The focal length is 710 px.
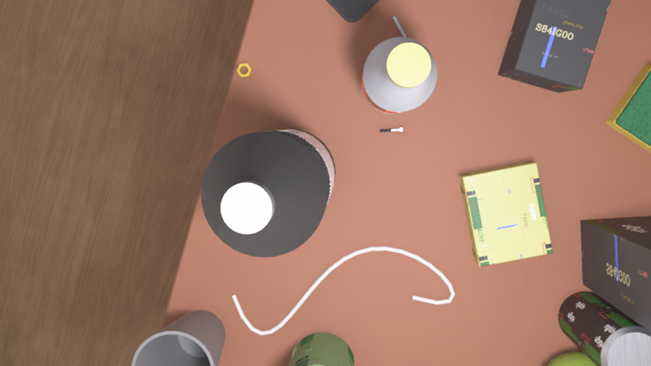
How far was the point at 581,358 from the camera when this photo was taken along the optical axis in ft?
2.231

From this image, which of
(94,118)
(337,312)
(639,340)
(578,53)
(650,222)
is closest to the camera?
(639,340)

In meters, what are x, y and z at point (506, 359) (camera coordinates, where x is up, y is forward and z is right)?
(-0.183, 0.732, 0.187)

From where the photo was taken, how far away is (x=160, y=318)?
159.3cm

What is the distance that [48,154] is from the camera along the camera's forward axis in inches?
61.93

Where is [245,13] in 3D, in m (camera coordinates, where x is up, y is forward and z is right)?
(0.366, 1.530, -0.173)

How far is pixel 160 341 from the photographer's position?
686mm

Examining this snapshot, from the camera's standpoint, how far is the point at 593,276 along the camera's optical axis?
685 mm

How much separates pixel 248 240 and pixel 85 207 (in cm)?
121.5

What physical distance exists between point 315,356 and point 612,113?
37.5 centimetres

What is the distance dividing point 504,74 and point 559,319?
0.253 meters

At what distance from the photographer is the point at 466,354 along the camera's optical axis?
733mm

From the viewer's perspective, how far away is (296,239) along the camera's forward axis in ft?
1.585

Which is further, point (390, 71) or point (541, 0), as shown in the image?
point (541, 0)

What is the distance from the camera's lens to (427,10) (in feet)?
2.317

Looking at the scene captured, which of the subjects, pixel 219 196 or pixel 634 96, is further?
pixel 634 96

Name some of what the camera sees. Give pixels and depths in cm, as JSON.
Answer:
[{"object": "box", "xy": [506, 213], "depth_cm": 68.9}, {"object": "bottle", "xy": [398, 75], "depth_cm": 48.5}]

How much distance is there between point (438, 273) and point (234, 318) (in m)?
0.217
